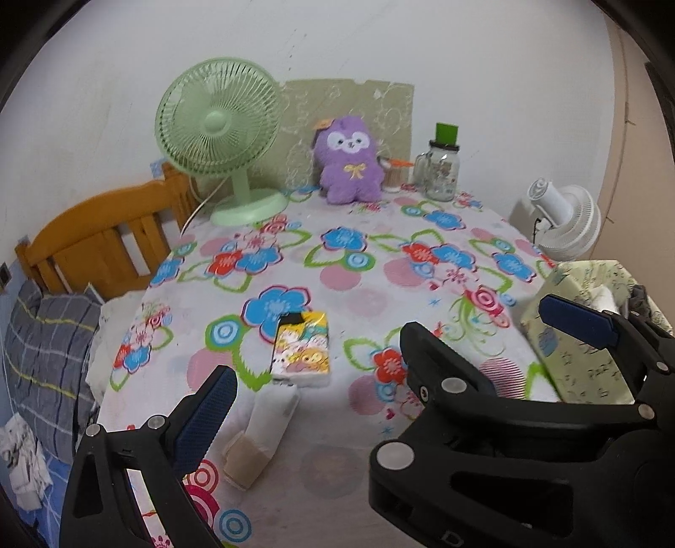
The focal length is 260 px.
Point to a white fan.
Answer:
(563, 219)

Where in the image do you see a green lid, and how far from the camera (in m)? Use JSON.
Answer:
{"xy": [446, 133], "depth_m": 0.459}

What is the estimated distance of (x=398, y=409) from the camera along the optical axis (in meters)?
0.204

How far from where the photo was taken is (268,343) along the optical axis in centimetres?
26.0

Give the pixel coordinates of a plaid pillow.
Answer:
[42,350]

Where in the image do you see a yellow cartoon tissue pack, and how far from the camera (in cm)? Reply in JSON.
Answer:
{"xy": [302, 348], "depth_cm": 22.7}

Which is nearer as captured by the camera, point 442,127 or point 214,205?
point 442,127

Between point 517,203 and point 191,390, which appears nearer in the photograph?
point 191,390

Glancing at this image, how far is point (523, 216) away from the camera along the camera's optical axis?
2.579 feet

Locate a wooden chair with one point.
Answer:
(97,249)

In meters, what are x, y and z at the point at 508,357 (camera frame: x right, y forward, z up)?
(0.181, 0.233, -0.068)

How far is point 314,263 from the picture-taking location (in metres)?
0.365

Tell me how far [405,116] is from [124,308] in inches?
31.87

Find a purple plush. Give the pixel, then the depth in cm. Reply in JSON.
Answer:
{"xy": [350, 162], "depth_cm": 49.0}

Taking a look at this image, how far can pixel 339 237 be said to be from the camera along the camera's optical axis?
0.420 meters

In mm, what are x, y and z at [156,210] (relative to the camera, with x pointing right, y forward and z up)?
(-487, 534, 221)

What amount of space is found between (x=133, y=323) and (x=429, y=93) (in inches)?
31.27

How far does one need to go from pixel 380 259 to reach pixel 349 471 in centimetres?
28.2

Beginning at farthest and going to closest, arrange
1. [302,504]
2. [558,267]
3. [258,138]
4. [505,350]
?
[258,138] > [505,350] > [558,267] > [302,504]

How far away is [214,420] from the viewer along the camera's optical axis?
0.284 ft

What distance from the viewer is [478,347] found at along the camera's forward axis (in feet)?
0.811

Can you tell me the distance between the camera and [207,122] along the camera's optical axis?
29.2 cm

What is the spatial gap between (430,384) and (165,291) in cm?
38.5
